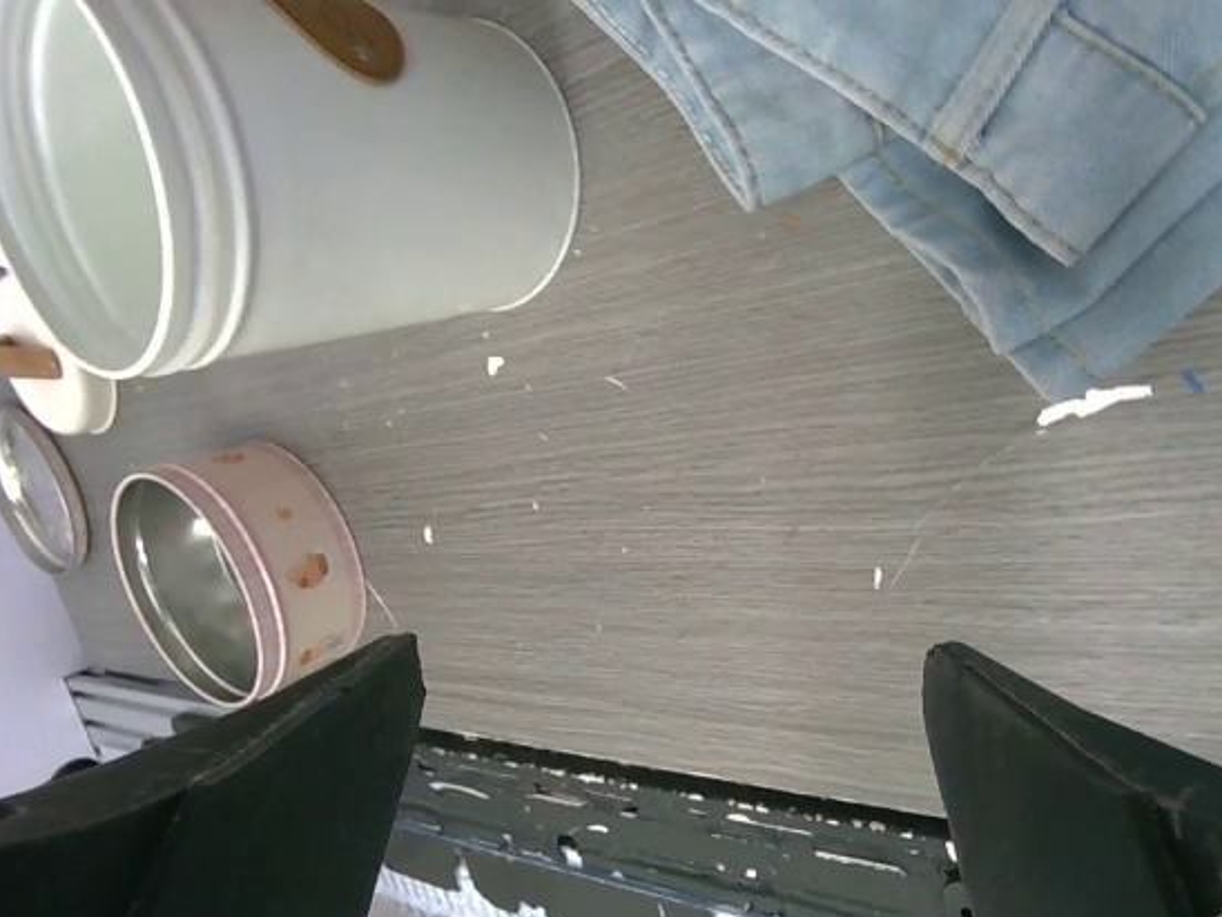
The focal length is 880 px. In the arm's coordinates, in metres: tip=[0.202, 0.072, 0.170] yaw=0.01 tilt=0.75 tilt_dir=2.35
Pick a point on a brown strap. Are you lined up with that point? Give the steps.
Brown strap: pixel (373, 50)
Spot straight below the gripper: (954, 449)
Gap right in the picture ~ -0.150 m
Gap up in the picture ~ 0.114 m
Picture right, in the arm's axes = (cos(yaw), sin(yaw)) = (cos(0.01), sin(0.01)) = (1.000, 0.010)
Picture up, in the arm's axes = (-sin(yaw), cos(yaw)) = (-0.010, 1.000)
Move = gap right * picture right + gap up * picture up = -0.150 * (1.000, 0.010) + 0.114 * (-0.010, 1.000) = (-0.151, 0.113) m
New position = tip + move = (0.202, 0.072) + (-0.151, 0.113) = (0.051, 0.185) m
Length of the move = sqrt((-0.151)**2 + 0.113**2) = 0.189 m
Lined up (within 0.02 m)? 0.189 >= 0.02, so no
